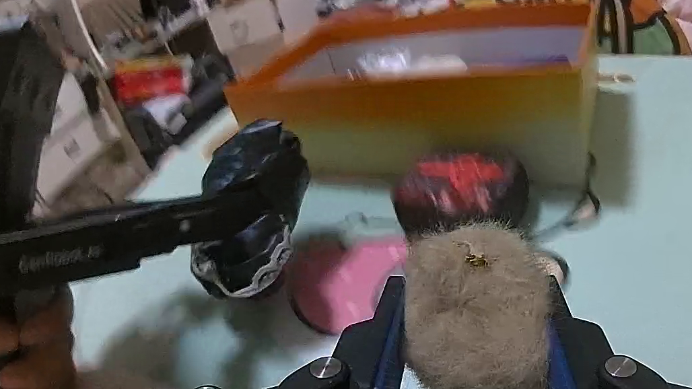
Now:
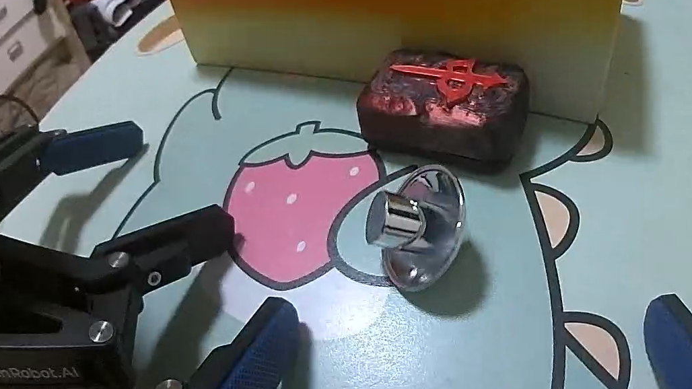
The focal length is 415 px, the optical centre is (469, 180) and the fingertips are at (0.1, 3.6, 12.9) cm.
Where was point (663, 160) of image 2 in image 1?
[643, 211]
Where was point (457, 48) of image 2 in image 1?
[464, 145]
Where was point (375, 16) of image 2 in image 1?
[401, 125]
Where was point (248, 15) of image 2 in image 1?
[304, 128]
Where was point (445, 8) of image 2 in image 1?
[449, 117]
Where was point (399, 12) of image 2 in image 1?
[418, 121]
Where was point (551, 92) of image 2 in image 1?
[543, 170]
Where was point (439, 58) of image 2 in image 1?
[452, 155]
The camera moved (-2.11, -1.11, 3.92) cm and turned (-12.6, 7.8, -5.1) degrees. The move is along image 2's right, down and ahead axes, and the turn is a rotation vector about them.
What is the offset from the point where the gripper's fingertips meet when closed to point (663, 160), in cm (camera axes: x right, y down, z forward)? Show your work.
In image 1: (643, 211)
Lens distortion: significant, but it mostly cancels in the depth
Without the rotation = (643, 211) rotated by (12.6, -7.8, 5.1) degrees = (581, 132)
Shift in x = 581 − 663 = -82 px
Pixels from centre = 581 − 469 = 112 px
Depth = (focal length × move right − pixels from centre × move ahead) / shift = (415 × (-2.11) − 112 × 3.92) / (-82) = (-875.65 − 439.04) / (-82) = -1314.69 / (-82) = 16.0 cm
Right of the camera ≈ 8.0 cm
Down from the camera ≈ -0.8 cm
From the fingertips = (right, down, depth) − fingertips = (8.0, -0.8, 16.0) − (0.1, 3.6, 12.9) = (7.9, -4.4, 3.1) cm
Would the fingertips close on that exact spot? no
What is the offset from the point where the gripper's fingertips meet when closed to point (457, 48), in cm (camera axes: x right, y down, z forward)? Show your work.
In image 1: (464, 145)
Lens distortion: small
Without the rotation = (464, 145) rotated by (12.6, -7.8, 5.1) degrees = (413, 46)
Shift in x = 413 − 457 = -44 px
Pixels from centre = 413 − 469 = -56 px
Depth = (focal length × move right − pixels from centre × move ahead) / shift = (415 × (-2.11) − (-56) × 3.92) / (-44) = (-875.65 − (-219.52)) / (-44) = -656.13 / (-44) = 14.9 cm
Right of the camera ≈ -0.5 cm
Down from the camera ≈ -4.9 cm
From the fingertips = (right, down, depth) − fingertips = (-0.5, -4.9, 14.9) − (0.1, 3.6, 12.9) = (-0.6, -8.5, 2.0) cm
Would the fingertips close on that exact spot? no
